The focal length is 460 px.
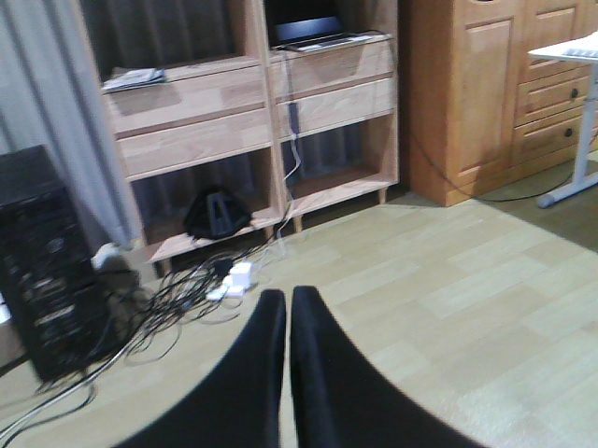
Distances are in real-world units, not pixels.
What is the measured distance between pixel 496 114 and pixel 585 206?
529mm

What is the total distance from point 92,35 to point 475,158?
1655 mm

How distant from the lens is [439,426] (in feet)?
0.20

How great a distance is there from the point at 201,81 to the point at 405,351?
3.617ft

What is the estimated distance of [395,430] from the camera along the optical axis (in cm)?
6.0

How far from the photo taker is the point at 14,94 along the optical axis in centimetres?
174.5

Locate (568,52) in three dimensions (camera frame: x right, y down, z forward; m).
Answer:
(1.006, -0.547, 1.662)

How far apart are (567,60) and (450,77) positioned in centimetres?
39.8

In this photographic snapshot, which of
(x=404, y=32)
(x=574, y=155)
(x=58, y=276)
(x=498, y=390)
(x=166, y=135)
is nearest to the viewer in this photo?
(x=498, y=390)

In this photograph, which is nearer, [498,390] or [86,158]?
[498,390]

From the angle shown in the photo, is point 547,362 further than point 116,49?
No

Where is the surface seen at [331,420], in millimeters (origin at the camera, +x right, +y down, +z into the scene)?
(6, 29, 63)

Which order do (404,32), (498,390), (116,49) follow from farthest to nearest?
(404,32) > (116,49) > (498,390)

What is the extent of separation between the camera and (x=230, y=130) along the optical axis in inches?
67.44

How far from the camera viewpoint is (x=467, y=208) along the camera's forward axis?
205.4 centimetres

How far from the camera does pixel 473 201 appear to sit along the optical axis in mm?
2110

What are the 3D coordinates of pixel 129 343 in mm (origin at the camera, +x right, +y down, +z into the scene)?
(-523, 459, 1525)

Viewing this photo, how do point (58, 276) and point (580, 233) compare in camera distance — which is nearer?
point (58, 276)

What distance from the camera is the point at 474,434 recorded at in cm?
109.3

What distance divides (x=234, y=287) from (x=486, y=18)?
1.43m

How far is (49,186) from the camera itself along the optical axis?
1.27 m

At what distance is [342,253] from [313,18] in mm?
974

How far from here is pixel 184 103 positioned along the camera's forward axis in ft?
5.28
